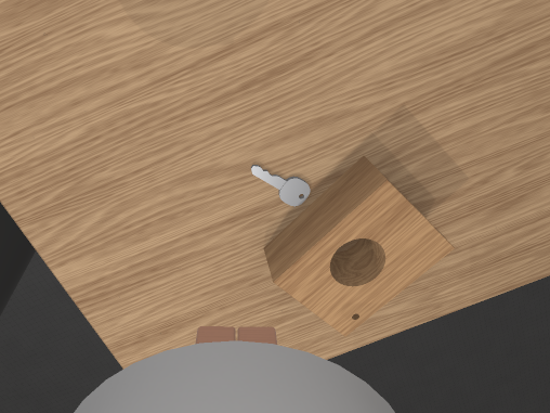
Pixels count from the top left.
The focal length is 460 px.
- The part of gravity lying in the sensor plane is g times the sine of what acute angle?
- 29 deg
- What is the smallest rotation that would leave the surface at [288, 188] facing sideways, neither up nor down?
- 88 deg
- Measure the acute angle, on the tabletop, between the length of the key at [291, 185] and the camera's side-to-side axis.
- 36 deg
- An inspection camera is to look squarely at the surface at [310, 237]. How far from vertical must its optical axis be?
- 90 deg
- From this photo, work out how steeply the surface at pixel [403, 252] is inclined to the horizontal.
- 0 deg
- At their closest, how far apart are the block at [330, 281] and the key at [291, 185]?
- 7 millimetres
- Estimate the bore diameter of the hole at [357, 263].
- 38 millimetres
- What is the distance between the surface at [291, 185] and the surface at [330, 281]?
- 70 millimetres
